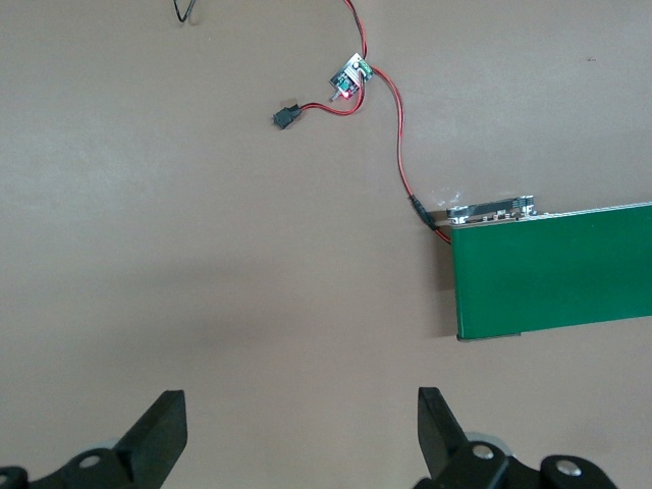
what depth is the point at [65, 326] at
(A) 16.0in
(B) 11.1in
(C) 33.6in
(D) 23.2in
(D)
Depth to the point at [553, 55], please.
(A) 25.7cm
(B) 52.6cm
(B)
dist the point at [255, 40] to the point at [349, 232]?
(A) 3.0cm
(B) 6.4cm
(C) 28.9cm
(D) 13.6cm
(C)
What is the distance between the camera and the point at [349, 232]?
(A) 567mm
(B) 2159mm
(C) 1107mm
(A)
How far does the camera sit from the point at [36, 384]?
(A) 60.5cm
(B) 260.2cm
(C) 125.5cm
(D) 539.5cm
(A)
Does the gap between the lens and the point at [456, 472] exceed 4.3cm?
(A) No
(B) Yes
(B)
